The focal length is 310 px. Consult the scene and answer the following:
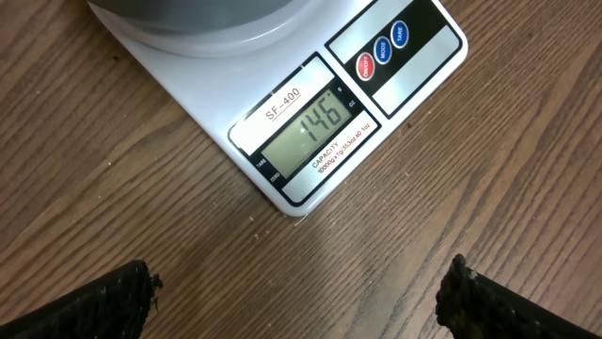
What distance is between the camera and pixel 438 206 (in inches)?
7.41

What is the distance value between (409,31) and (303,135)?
8.7 centimetres

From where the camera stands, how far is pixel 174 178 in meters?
0.176

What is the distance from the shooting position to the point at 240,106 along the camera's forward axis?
162 mm

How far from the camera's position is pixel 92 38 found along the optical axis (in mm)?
179

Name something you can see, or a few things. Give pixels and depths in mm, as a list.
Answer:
- scale (310, 104): 167 mm

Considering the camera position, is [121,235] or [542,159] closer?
[121,235]

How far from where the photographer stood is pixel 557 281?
7.51 inches

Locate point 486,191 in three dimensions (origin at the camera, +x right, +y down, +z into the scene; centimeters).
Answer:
(11.6, 1.3, 19.2)

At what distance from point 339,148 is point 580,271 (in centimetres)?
17.6

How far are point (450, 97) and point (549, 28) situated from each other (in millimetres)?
88

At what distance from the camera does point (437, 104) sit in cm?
19.3

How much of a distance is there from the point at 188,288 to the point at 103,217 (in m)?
0.063

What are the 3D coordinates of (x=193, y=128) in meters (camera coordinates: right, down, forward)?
(-0.064, -0.025, 0.180)

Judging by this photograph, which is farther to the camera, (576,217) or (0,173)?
(576,217)

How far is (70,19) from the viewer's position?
7.04 inches

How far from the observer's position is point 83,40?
0.585 feet
